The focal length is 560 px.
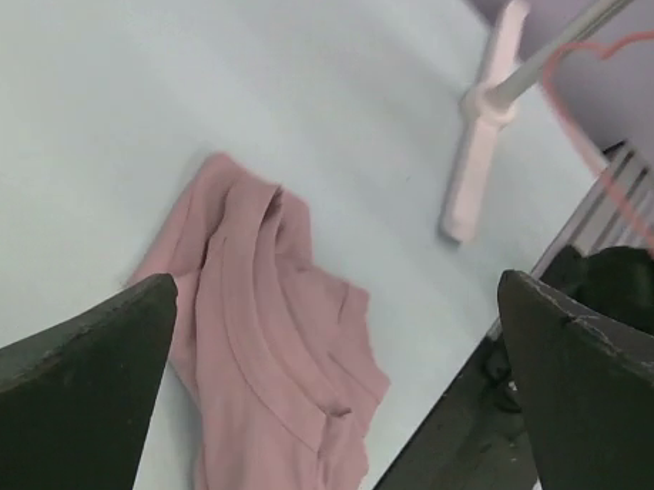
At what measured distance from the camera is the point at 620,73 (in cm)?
67.8

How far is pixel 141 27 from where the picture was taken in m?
0.502

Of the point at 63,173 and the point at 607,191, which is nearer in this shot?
the point at 63,173

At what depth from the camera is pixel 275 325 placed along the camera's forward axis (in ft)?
1.342

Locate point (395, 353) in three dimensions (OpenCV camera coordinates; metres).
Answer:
(0.061, 0.097, 0.499)

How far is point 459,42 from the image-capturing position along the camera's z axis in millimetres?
668

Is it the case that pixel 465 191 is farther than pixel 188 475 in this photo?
Yes

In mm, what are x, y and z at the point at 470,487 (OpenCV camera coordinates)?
(124, 209, 483)

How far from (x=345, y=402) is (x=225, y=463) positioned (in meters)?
0.092

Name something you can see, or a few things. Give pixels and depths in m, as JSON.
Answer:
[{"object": "table", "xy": [97, 43], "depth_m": 0.480}]

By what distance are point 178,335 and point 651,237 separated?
58.7cm

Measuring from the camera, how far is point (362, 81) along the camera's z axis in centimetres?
58.5

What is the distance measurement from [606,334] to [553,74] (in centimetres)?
72.9

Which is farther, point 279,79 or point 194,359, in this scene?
point 279,79

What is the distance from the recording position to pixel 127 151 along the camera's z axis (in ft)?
1.514

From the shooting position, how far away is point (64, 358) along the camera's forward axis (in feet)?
0.302

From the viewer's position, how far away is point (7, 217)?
0.410m

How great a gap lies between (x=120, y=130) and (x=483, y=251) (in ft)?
1.210
